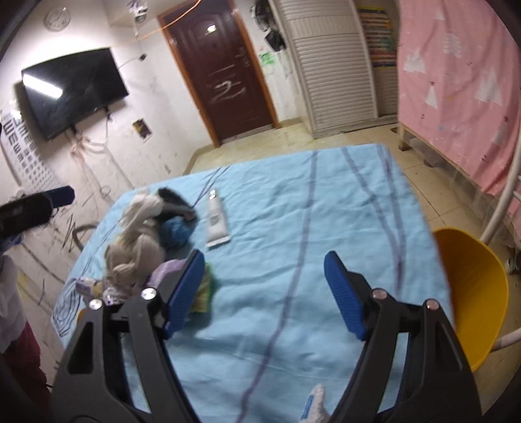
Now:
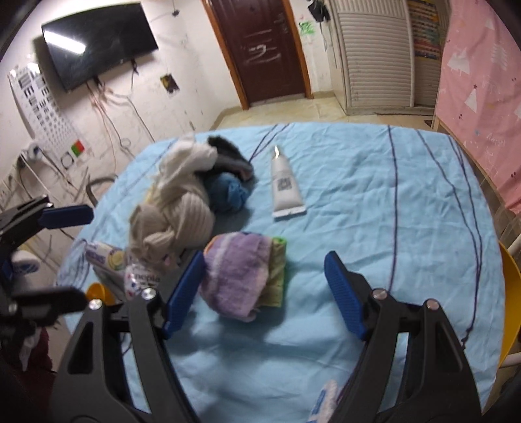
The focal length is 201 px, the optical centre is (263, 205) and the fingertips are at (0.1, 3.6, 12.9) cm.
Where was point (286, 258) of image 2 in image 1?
[212, 276]
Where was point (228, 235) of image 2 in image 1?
[168, 262]
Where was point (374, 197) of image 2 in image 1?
[287, 220]
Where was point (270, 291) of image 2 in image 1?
[197, 301]
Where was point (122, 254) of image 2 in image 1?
[101, 283]
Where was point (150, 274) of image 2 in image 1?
[120, 294]
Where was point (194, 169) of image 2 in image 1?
[146, 216]
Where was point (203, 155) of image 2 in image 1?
[151, 205]
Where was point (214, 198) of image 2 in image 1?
[163, 237]
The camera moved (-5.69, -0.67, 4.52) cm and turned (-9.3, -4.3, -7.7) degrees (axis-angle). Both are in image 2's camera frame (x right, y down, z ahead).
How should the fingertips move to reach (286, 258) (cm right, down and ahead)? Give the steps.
In image 1: (212, 276)
Lens distortion: too large to triangulate
Depth ≈ 14.3 cm
Right of the camera = (x − centre x) × depth / focal length = (286 − 263) × 14.3 / 201 = 1.6 cm
Down from the camera = (y − centre y) × depth / focal length = (258 − 205) × 14.3 / 201 = 3.8 cm
Offset = (right, down, depth) − fingertips = (1.6, 3.8, 14.3) − (0.1, 3.6, 12.9) = (1.5, 0.2, 1.4) cm
Between the fingers? maybe
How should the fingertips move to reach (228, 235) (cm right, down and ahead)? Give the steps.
In image 1: (168, 262)
Lens distortion: too large to triangulate
Depth ≈ 13.0 cm
Right of the camera = (x − centre x) × depth / focal length = (228 − 263) × 13.0 / 201 = -2.3 cm
Down from the camera = (y − centre y) × depth / focal length = (235 − 205) × 13.0 / 201 = 1.9 cm
Offset = (right, down, depth) − fingertips = (-2.3, 1.9, 13.0) − (0.1, 3.6, 12.9) = (-2.4, -1.7, 0.1) cm
Between the fingers? maybe
